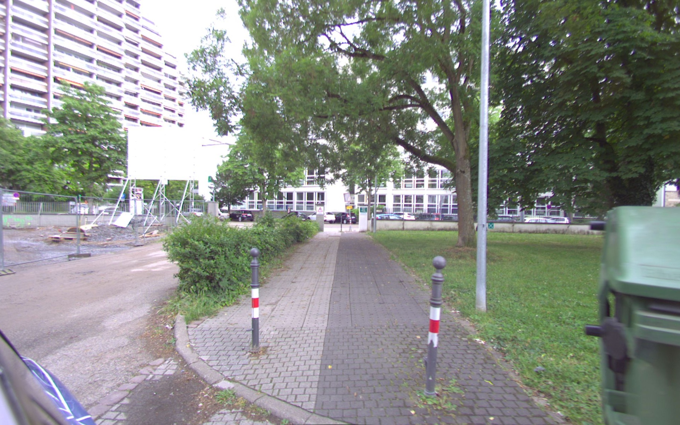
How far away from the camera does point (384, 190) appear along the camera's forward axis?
55.1m

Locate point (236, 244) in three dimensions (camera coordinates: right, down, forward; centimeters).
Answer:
(-165, 54, 596)

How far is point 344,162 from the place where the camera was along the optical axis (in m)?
18.9

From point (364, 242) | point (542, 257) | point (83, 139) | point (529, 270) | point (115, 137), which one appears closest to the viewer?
point (529, 270)

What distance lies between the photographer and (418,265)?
26.5ft

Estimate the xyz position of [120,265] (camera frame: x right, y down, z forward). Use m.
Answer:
(-5.51, 1.34, 9.07)

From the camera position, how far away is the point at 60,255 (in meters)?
11.2

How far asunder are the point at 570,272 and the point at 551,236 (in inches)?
631

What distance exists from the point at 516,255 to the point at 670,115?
21.3 feet

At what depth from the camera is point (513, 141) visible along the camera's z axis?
14.3 meters

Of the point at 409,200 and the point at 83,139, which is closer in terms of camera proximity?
the point at 83,139

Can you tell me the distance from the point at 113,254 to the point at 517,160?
578 inches

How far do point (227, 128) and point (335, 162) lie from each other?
11026 mm

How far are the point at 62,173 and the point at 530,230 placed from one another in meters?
56.9

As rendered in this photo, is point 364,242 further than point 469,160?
Yes

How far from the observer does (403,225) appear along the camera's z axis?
80.4ft

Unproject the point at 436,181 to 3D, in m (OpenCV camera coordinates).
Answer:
(16.49, -4.68, 57.19)

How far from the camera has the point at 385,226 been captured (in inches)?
964

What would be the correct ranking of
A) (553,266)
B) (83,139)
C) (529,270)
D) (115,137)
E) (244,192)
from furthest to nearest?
1. (244,192)
2. (83,139)
3. (115,137)
4. (553,266)
5. (529,270)

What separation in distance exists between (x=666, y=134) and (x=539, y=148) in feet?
13.0

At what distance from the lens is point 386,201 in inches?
2159

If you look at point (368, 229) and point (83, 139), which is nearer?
point (368, 229)

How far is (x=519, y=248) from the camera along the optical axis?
36.9 feet
